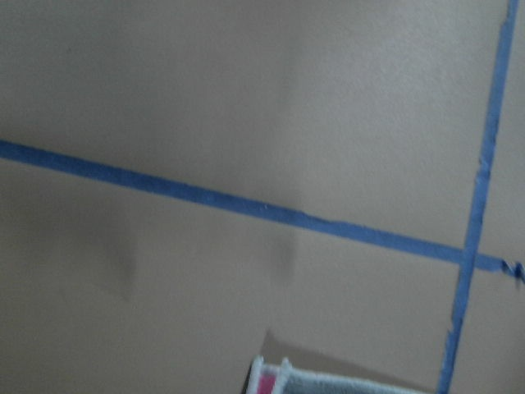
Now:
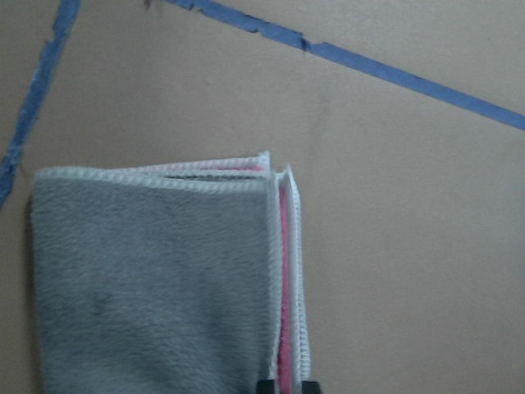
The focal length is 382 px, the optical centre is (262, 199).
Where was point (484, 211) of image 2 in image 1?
out of view
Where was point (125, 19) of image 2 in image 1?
[502, 301]
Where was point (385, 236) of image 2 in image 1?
out of view
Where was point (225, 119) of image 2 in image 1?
out of view
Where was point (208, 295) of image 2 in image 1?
out of view
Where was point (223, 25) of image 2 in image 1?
out of view
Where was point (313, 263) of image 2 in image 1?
out of view
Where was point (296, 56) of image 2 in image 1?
out of view
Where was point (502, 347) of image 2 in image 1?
out of view
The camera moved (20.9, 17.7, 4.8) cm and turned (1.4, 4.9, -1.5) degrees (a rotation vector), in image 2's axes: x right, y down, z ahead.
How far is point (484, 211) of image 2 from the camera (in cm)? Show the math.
In image 1: out of view, so can't triangulate
Depth ~ 24.6 cm
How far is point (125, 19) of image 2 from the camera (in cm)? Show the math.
In image 1: (502, 301)
Lens distortion: small
With the camera's turn undone = (502, 301) rotated by (-1.4, -4.9, 1.5) degrees = (457, 312)
Disparity in x = 457 - 125 = 332 px
Pixels from centre = 457 - 262 = 195 px
Depth = (focal length * move right - pixels from centre * move ahead) / disparity = (382 * 20.9 - 195 * 4.8) / 332 = (7983.8 - 936) / 332 = 7047.8 / 332 = 21.2 cm
